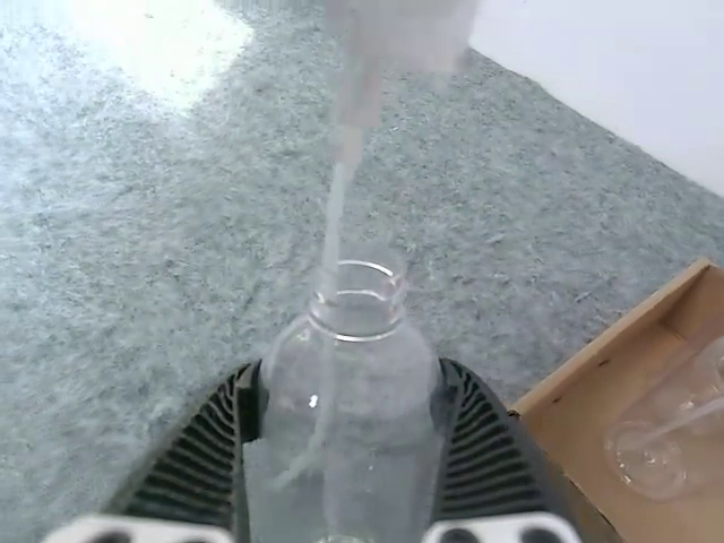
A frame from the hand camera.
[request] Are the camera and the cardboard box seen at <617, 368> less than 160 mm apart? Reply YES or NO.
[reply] NO
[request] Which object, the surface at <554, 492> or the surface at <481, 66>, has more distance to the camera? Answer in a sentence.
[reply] The surface at <481, 66> is deeper.
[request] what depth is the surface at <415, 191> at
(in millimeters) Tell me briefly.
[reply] Estimated at 331 mm.
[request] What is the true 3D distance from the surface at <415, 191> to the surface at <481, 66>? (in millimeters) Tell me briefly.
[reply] Best guess: 170 mm.
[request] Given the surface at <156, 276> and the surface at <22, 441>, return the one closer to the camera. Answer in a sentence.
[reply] The surface at <22, 441> is nearer.
